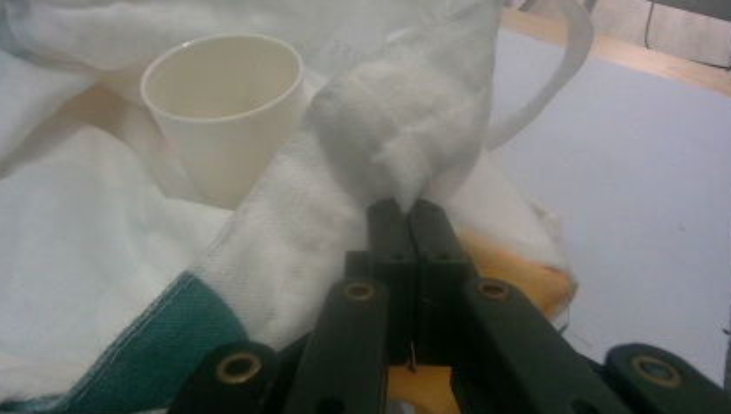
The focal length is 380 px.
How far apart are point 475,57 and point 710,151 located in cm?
28.3

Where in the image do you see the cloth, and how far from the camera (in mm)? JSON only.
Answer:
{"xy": [401, 130], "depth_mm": 107}

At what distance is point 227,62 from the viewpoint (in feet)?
0.647

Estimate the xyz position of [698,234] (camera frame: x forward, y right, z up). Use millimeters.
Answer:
(244, 216, -18)

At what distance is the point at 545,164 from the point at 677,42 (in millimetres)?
1923

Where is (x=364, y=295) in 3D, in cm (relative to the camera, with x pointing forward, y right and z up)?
(6.9, 0.0, -1.6)

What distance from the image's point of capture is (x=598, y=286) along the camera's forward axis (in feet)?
0.727

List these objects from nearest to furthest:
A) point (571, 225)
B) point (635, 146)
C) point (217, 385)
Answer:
point (217, 385), point (571, 225), point (635, 146)

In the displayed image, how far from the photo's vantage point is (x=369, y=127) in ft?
0.332

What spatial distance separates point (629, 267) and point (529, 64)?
23.0 cm

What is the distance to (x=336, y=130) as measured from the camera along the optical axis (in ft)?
0.331

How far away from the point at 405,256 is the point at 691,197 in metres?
0.290

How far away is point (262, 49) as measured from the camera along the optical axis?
194mm

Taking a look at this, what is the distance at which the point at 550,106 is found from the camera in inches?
13.08

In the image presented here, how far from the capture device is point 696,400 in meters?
0.049

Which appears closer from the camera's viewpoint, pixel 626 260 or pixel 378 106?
pixel 378 106

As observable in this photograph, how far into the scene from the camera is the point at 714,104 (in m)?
0.332

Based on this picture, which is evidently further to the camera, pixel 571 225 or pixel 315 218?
pixel 571 225

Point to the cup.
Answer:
[227,107]
